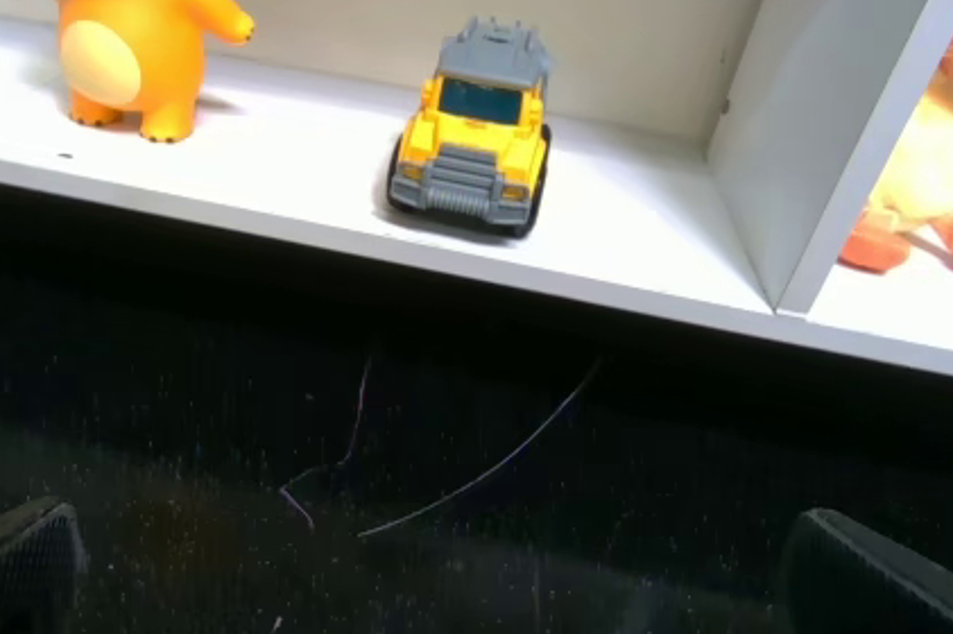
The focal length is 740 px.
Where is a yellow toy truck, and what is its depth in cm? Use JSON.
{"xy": [474, 125], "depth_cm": 28.5}
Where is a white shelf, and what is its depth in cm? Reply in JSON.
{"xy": [265, 207], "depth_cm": 30.5}
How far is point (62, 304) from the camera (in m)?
0.40
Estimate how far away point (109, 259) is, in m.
0.44
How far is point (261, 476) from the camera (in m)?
0.31
